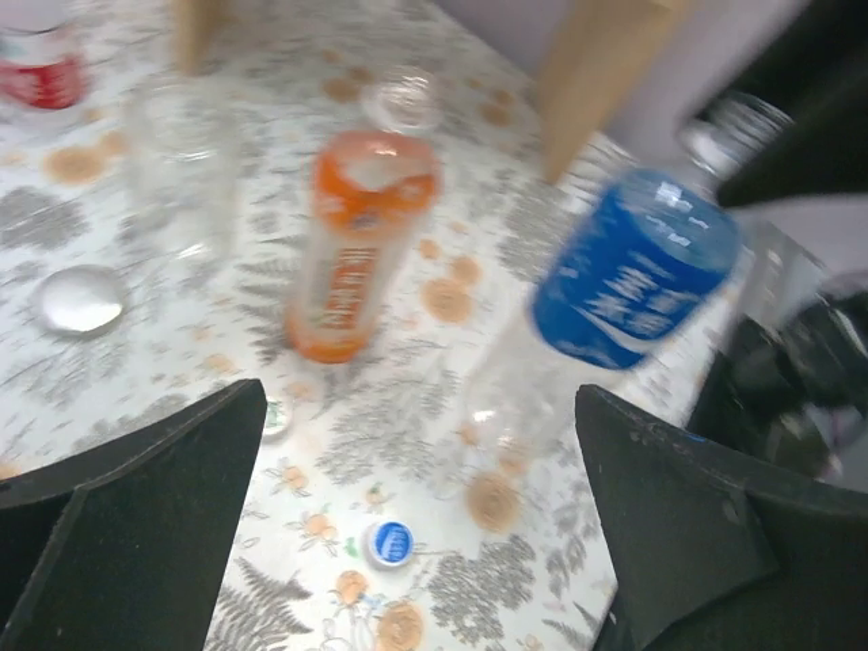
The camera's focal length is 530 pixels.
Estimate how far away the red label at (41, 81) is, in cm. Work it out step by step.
Physical size ≈ 3.1 cm
Edge pixels: (40, 67), (44, 107)
Size in the image = √((44 - 40)² + (107 - 67)²) = 40 px
Distance = focal length × physical size / size in the image = 530 × 3.1 / 40 = 41.1 cm
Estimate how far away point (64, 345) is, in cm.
34.4
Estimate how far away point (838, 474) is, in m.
0.512
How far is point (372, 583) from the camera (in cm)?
33.4
